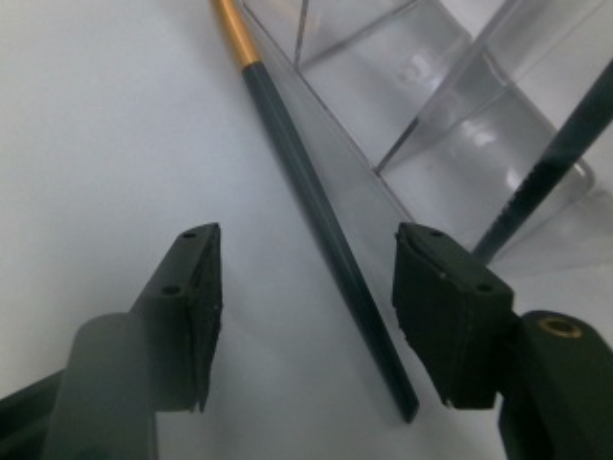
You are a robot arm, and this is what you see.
- What depth does the camera see the brush at (318, 221) at (meters)?
- Roughly 0.121 m from the viewpoint.
- Distance, point (225, 186) to point (483, 27) (meters)?
- Just about 0.099 m.
- how far point (602, 321) from the brush at (318, 221)
(in meters)
- Roughly 0.087 m.
- i need the depth for point (602, 321)
(in meters)
- Roughly 0.126 m.
- Give me the depth of point (225, 186). (in meters)
- Looks like 0.123 m.
- Can you tell how far point (295, 223) is from the camera (meters)?
- Roughly 0.123 m.
- From where this photo was taken, how far away is point (357, 45) (meters)?
- About 0.135 m from the camera.
